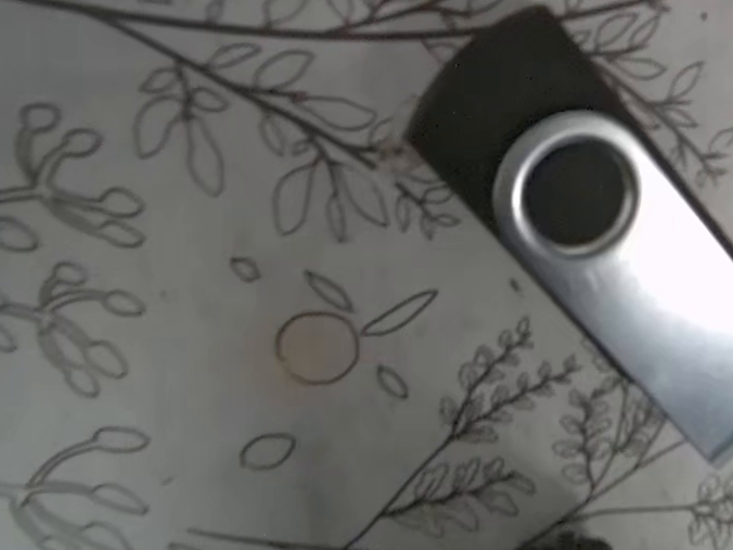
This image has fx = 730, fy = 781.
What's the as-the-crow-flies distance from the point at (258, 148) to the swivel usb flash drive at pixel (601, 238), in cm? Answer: Approximately 3.7 cm.
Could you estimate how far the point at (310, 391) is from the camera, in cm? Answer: Approximately 9.1 cm.
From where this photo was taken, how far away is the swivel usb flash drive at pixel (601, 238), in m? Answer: Approximately 0.072 m.
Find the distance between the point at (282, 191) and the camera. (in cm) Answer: Approximately 8.2 cm.
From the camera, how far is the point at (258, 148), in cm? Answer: Approximately 8.1 cm.
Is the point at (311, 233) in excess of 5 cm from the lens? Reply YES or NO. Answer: YES.
